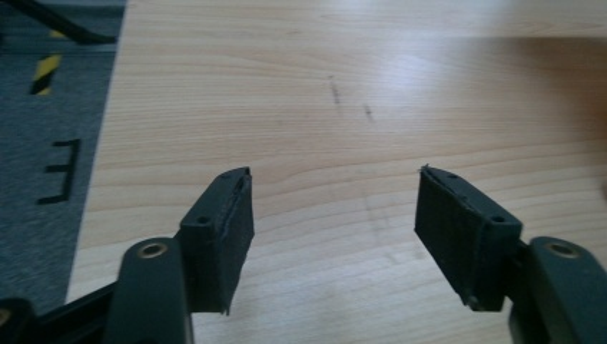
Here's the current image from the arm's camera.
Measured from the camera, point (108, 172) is 17.1 cm away.
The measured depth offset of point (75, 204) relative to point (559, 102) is 51.3 cm.
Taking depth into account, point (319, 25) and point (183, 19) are 11.4 cm apart.
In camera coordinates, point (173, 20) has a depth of 24.8 cm.
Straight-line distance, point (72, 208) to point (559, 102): 94.7 cm.
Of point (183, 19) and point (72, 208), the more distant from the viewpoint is point (72, 208).
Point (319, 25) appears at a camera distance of 27.2 cm.
